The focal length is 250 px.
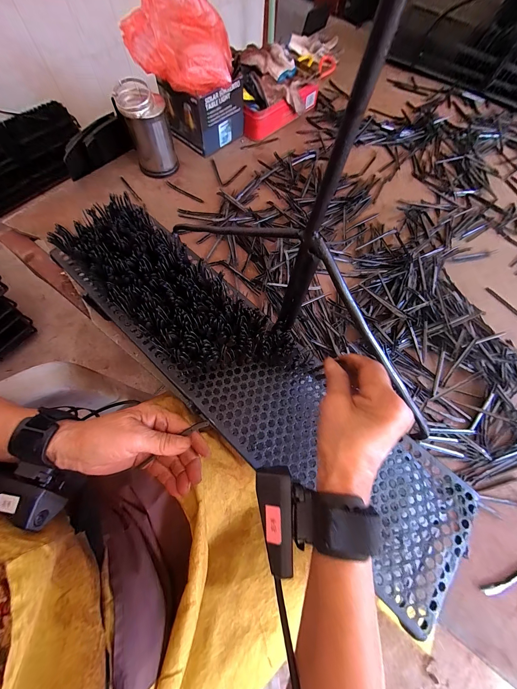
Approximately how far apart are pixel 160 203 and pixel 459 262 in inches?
24.13

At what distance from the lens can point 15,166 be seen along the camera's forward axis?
999 mm

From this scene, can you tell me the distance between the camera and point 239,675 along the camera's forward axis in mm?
286

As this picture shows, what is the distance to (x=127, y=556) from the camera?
28.2 cm

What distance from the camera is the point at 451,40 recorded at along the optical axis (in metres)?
0.637

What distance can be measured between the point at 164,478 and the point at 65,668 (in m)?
0.135

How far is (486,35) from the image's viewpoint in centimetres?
60.7

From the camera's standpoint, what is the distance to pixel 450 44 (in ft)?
2.117

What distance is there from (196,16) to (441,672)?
5.150ft

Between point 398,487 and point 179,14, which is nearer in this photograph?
point 398,487

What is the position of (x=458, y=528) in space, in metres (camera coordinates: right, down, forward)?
(0.200, 0.185, 0.259)

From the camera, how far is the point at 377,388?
0.621 feet

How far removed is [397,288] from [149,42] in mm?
604

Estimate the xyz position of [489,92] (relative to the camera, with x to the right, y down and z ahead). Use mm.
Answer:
(622, -682, 668)

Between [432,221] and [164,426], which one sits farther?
[432,221]

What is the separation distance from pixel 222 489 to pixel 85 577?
177mm

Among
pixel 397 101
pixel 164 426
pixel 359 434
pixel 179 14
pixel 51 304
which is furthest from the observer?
pixel 51 304

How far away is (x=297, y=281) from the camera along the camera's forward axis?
23.8 centimetres

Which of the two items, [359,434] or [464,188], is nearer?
[359,434]

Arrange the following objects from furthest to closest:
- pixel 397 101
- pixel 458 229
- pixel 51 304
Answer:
pixel 51 304 > pixel 397 101 > pixel 458 229

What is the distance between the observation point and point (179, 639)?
265mm

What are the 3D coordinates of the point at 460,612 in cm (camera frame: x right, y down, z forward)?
(23.7, 31.6, 30.6)

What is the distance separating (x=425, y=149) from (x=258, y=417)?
2.440 ft
